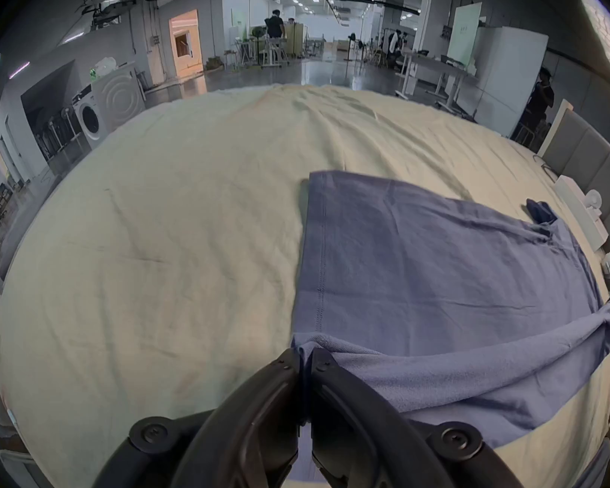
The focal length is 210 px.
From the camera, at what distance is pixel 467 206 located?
0.239 m

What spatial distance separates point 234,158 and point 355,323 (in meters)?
0.278

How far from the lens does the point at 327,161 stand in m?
0.286

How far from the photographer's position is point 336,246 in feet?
0.642

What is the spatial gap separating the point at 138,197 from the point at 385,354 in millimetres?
365

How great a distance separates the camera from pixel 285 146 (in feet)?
1.029

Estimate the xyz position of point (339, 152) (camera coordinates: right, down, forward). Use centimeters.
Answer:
(5.2, -14.1, 30.3)

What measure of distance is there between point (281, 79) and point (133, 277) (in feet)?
12.501

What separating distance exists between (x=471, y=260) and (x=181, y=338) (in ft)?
0.968

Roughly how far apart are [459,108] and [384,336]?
4.353 m

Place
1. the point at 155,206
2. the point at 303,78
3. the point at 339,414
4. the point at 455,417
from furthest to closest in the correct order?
the point at 303,78
the point at 155,206
the point at 455,417
the point at 339,414

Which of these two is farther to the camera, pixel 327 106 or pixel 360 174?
pixel 327 106

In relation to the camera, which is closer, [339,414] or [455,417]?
[339,414]

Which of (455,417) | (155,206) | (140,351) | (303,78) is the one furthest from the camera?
(303,78)

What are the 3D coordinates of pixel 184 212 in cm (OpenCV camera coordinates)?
(-14.3, -3.9, 22.7)

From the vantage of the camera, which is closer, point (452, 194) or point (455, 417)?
point (455, 417)

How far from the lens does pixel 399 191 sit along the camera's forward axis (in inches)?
9.73

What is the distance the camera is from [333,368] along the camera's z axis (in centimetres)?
7.8

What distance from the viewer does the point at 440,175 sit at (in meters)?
0.285

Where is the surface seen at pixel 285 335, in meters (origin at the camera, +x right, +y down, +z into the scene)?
(-0.015, 0.068, 0.147)

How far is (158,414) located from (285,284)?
0.154 m

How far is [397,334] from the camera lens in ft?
0.476

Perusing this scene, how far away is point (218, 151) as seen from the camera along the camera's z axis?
12.29 inches
